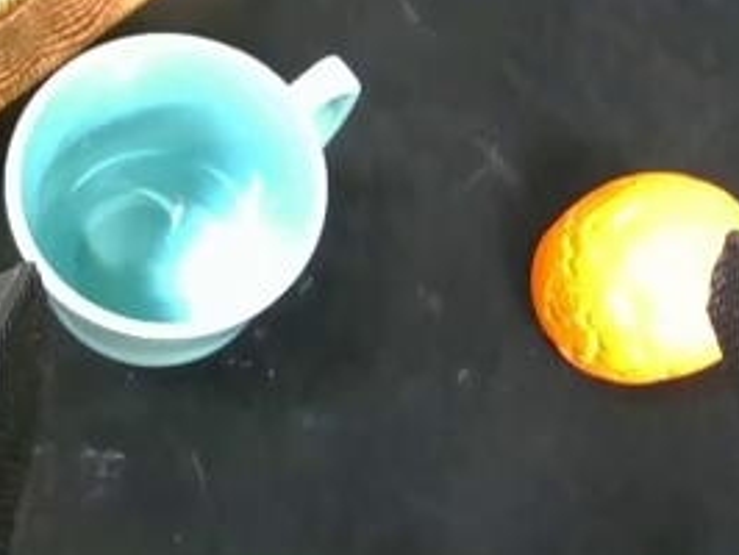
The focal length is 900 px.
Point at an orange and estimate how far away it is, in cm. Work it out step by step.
Location: (634, 278)
Edges: (602, 378), (673, 173)
Size in pixels = √((673 - 602)² + (378 - 173)²) = 217 px
True size ≈ 7.1 cm
Depth = focal length × true size / size in pixels = 900 × 7.1 / 217 = 29.4 cm
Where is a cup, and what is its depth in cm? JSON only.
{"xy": [165, 195], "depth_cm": 30.9}
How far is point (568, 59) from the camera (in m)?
0.37
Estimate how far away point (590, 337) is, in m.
0.29
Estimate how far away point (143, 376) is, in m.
0.30
